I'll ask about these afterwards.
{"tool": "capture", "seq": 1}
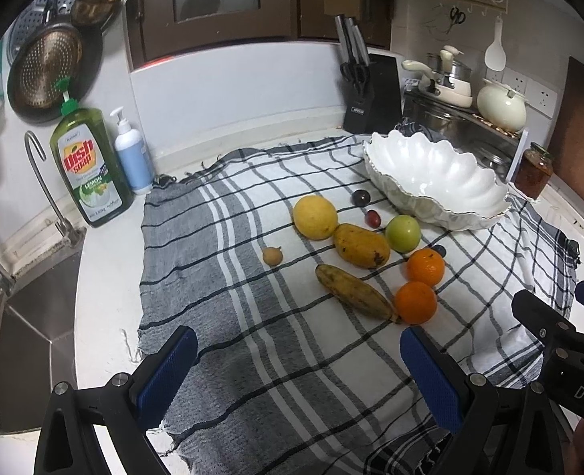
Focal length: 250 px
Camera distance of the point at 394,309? 24.1 cm
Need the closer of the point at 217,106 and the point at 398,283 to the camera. the point at 398,283
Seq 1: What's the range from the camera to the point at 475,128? 56.8 cm
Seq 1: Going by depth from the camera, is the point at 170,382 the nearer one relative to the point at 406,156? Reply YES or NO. YES
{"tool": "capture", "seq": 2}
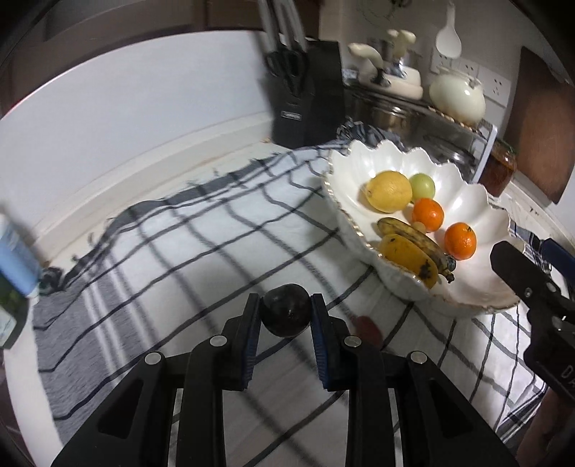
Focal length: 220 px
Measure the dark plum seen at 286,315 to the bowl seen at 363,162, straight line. 25.5 cm
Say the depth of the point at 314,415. 12.5 cm
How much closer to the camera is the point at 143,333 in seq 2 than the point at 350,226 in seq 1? 14.0 cm
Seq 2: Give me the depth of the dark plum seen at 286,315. 10.6 cm
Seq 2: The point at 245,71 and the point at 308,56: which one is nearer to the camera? the point at 308,56
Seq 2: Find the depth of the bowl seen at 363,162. 28.0 cm
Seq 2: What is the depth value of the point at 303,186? 31.2 cm
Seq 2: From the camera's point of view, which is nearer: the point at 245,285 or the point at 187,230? the point at 245,285
